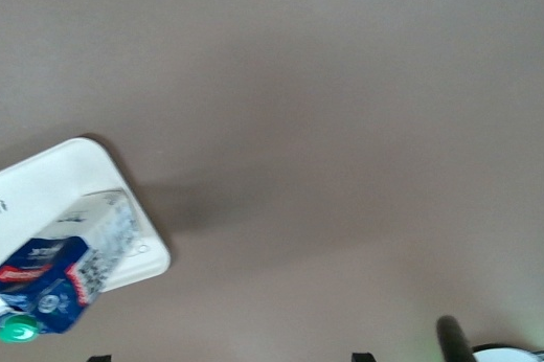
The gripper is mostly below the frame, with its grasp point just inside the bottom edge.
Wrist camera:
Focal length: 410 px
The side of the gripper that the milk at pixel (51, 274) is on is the left.
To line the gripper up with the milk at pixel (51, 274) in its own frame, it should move 18.6 centimetres to the left and 2.5 centimetres down.
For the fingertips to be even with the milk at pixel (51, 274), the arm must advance 22.3 centimetres.
